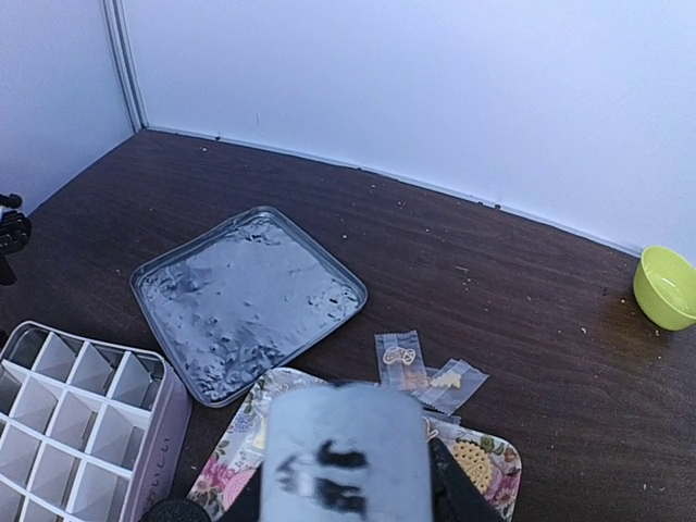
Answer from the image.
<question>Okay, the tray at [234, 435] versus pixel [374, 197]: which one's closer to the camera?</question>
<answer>The tray at [234, 435]</answer>
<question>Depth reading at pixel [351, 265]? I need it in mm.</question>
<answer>About 381 millimeters</answer>
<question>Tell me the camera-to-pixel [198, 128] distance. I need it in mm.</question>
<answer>About 614 millimeters</answer>
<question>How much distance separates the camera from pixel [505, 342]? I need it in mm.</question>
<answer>About 318 millimeters</answer>
